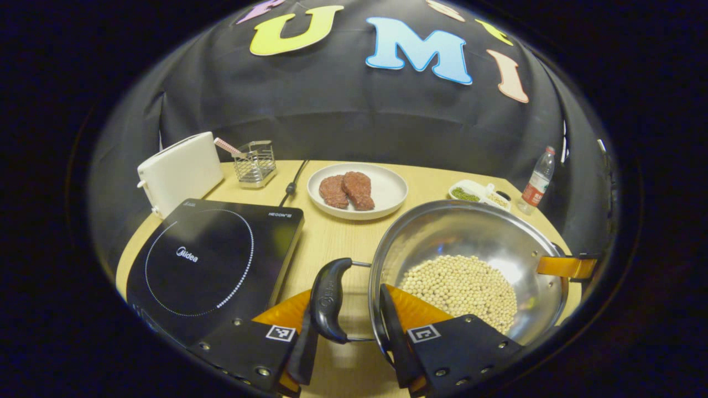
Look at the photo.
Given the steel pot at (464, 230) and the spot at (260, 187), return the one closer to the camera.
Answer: The steel pot at (464, 230)
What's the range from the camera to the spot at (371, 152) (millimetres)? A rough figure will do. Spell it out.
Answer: Five hundred forty-three millimetres
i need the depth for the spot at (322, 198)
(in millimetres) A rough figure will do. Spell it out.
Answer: Three hundred fifty-seven millimetres
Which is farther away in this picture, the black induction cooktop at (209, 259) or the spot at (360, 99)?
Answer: The spot at (360, 99)
